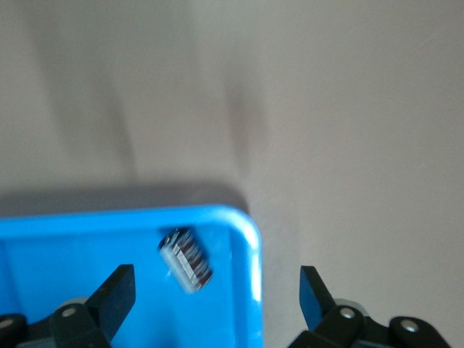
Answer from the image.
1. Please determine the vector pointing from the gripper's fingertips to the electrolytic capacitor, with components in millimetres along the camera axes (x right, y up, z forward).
(-36, 1, 74)
